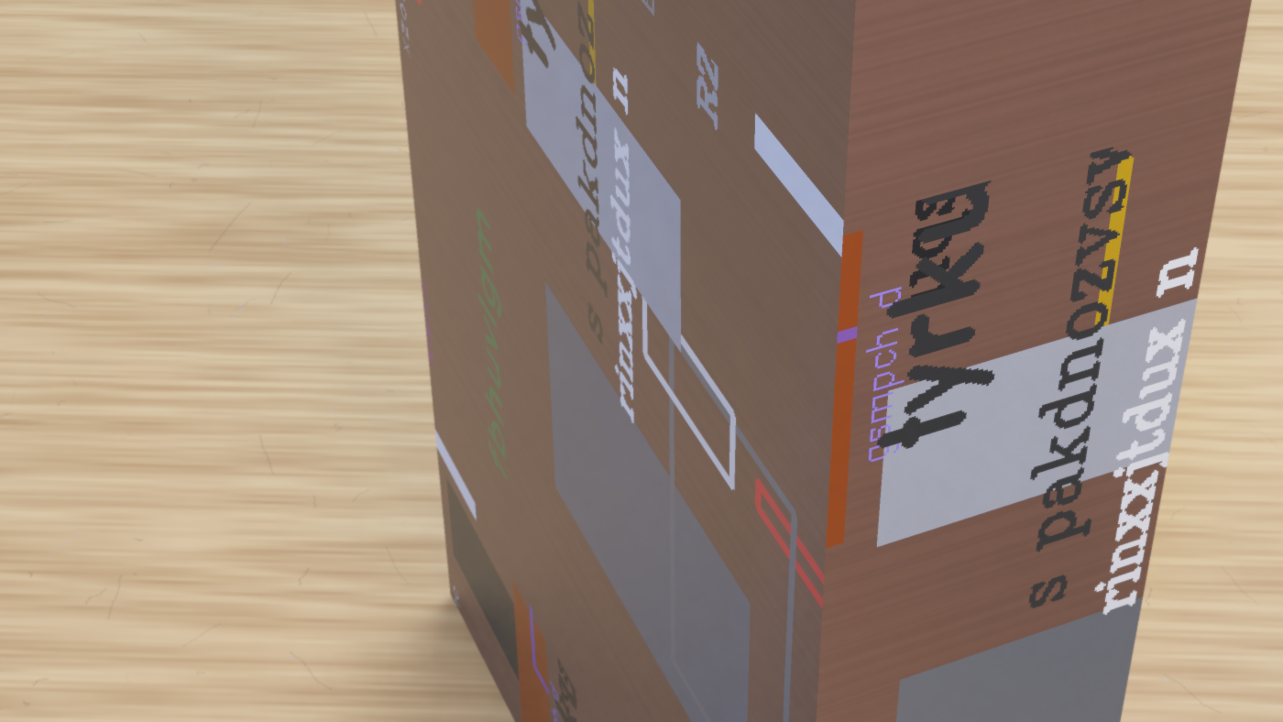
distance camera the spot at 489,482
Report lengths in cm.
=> 50.8
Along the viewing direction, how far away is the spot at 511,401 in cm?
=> 47.0
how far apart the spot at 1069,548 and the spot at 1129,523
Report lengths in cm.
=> 1.0
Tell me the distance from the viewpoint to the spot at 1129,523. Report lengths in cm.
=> 34.9
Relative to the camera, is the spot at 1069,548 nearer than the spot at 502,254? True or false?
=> True.
